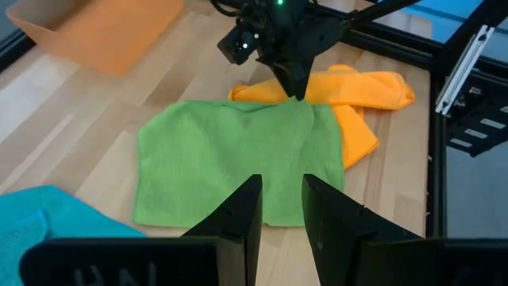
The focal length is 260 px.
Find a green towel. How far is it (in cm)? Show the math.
Location: (212, 142)
Endpoints: (138, 163), (342, 162)
Apparent size = √((342 − 138)² + (163 − 162)²) = 204 px
Real size ≈ 29.8 cm
Distance from the camera = focal length × real size / apparent size = 260 × 29.8 / 204 = 38.0 cm
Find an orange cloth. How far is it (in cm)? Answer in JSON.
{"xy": [350, 90], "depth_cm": 42.1}
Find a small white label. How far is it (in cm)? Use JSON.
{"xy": [459, 142], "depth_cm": 63.4}
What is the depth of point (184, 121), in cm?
38.5
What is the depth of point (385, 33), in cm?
54.2
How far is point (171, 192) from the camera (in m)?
0.352
